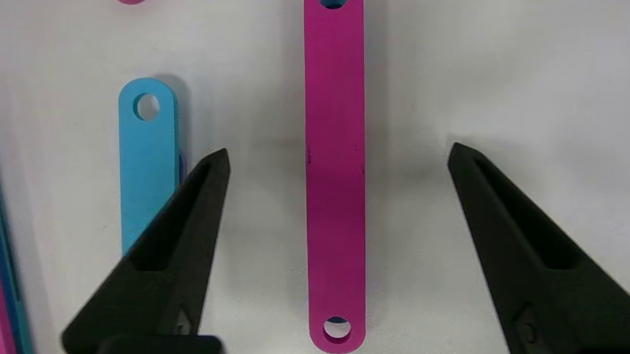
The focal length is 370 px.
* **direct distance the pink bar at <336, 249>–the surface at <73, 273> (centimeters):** 10
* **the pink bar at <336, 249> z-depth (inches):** 5
